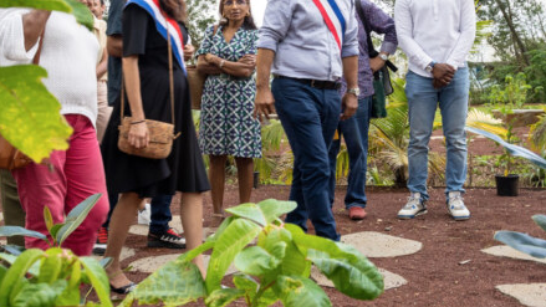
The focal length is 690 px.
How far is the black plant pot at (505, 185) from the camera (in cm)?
662.5
